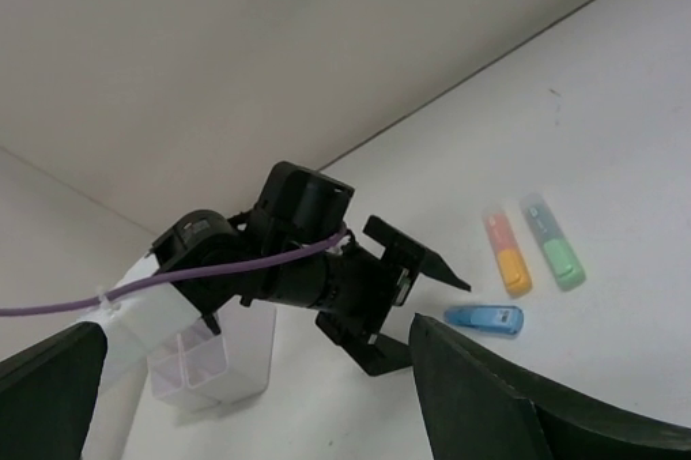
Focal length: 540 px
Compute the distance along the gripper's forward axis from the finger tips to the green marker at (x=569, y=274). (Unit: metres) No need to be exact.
About 0.21 metres.
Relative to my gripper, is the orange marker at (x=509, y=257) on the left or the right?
Right.
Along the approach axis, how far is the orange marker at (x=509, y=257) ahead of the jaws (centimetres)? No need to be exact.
About 26 centimetres.
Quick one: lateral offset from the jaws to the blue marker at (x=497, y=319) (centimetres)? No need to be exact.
Right 22 centimetres.
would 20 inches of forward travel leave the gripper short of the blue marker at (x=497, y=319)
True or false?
False.
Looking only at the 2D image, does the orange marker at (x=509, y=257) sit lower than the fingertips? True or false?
False.
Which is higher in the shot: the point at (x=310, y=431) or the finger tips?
The finger tips.
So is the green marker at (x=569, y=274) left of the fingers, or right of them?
Right.
